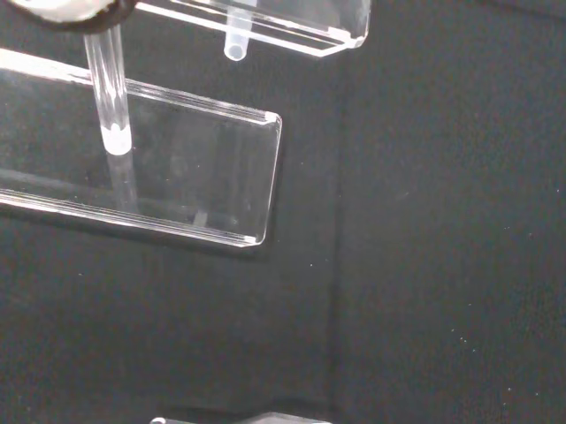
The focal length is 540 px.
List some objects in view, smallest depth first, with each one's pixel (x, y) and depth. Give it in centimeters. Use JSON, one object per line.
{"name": "translucent plastic tube", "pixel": [240, 21], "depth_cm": 17.0}
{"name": "translucent plastic tube", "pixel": [104, 51], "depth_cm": 24.5}
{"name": "clear plastic object", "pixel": [201, 168], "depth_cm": 34.7}

